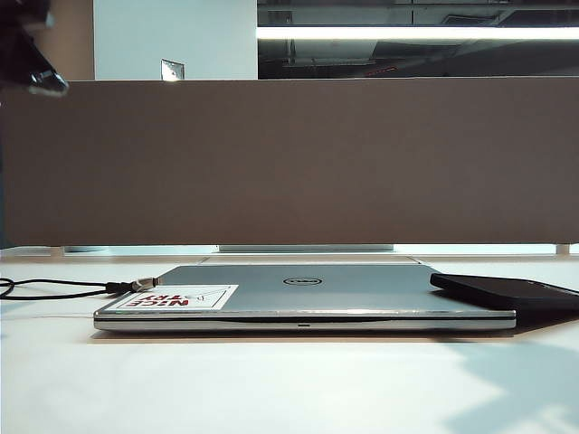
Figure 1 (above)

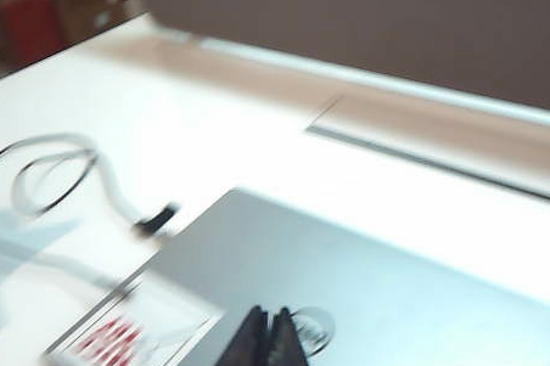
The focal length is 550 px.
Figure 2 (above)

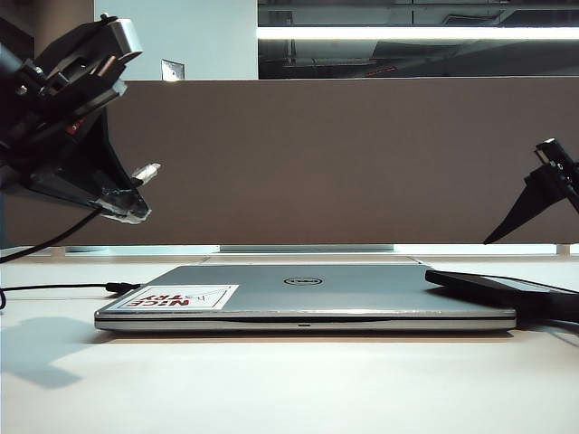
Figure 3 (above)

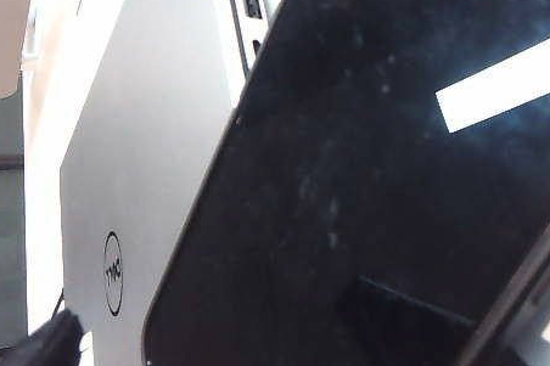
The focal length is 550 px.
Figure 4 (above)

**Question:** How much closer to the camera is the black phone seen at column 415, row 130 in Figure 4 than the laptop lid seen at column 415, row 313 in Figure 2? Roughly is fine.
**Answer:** 0.33 meters

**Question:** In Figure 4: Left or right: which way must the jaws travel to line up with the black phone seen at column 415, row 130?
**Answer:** right

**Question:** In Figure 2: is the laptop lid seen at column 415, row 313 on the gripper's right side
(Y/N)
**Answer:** Y

